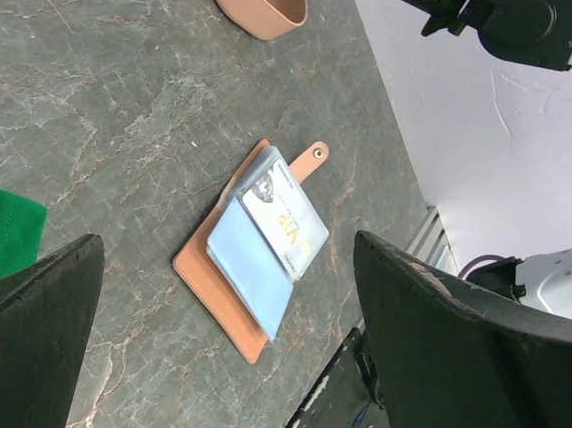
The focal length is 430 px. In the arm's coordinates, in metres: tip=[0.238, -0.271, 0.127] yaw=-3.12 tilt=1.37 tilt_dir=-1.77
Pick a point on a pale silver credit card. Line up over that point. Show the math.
Pale silver credit card: at (276, 203)
Going straight down, the gripper lands at: (62, 285)
Gap right in the picture ≈ 0.158 m
Gap up in the picture ≈ 0.082 m
Picture right, in the arm's axes = (cos(yaw), sin(yaw)) = (cos(-3.12), sin(-3.12)) = (-1.000, -0.022)
Picture up, in the arm's axes = (-sin(yaw), cos(yaw)) = (0.022, -1.000)
Move = gap right × picture right + gap up × picture up = 0.158 × (-1.000, -0.022) + 0.082 × (0.022, -1.000) = (-0.156, -0.085) m
New position = tip + move = (0.238, -0.271) + (-0.156, -0.085) = (0.082, -0.356) m
Distance to move = √((-0.156)² + (-0.085)²) = 0.178 m
Lined up to begin with (within 0.02 m)? 0.178 ≥ 0.02, so no
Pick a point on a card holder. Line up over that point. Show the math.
Card holder: at (197, 270)
Going straight down, the gripper lands at: (62, 285)
Gap right in the picture ≈ 0.089 m
Gap up in the picture ≈ 0.020 m
Picture right, in the arm's axes = (cos(yaw), sin(yaw)) = (cos(-3.12), sin(-3.12)) = (-1.000, -0.022)
Picture up, in the arm's axes = (-sin(yaw), cos(yaw)) = (0.022, -1.000)
Move = gap right × picture right + gap up × picture up = 0.089 × (-1.000, -0.022) + 0.020 × (0.022, -1.000) = (-0.089, -0.022) m
New position = tip + move = (0.238, -0.271) + (-0.089, -0.022) = (0.149, -0.293) m
Distance to move = √((-0.089)² + (-0.022)²) = 0.092 m
Lined up to begin with (within 0.02 m)? 0.092 ≥ 0.02, so no
